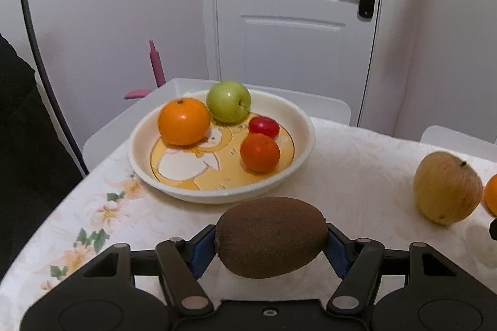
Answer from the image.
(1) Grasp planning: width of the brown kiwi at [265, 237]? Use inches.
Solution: My estimate is 2.4 inches.
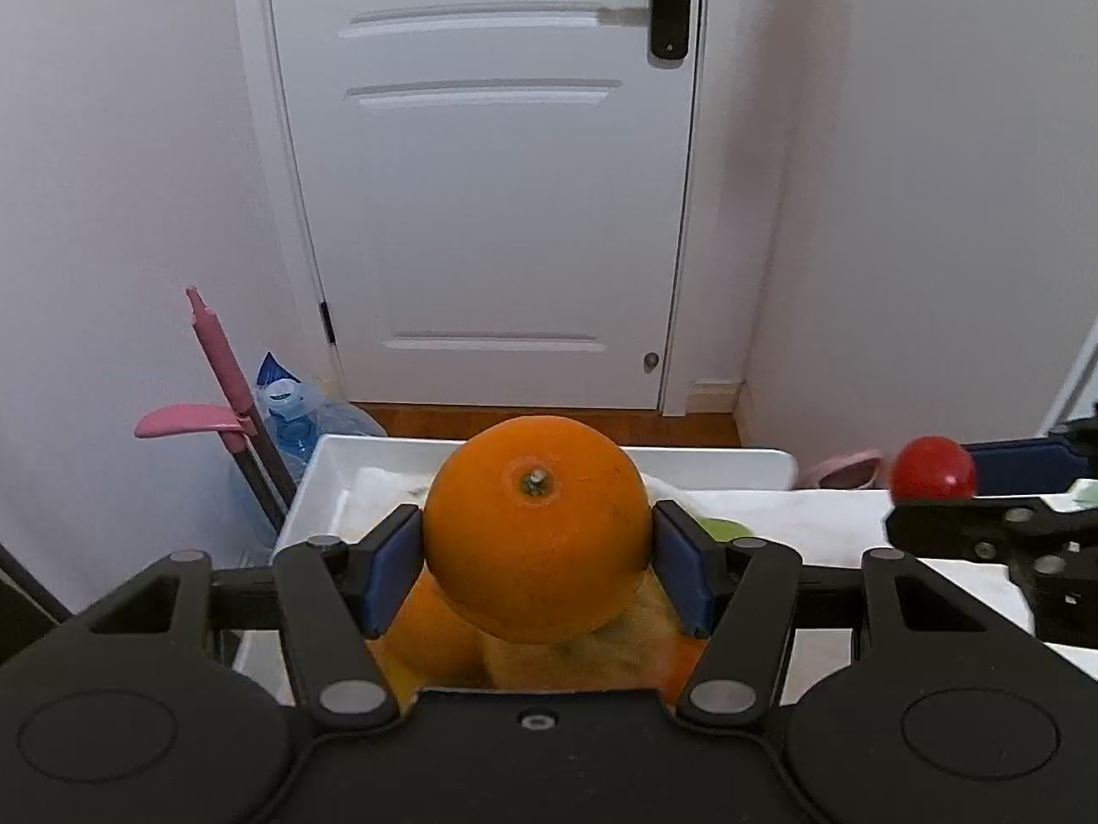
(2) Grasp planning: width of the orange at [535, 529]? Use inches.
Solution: My estimate is 2.1 inches.
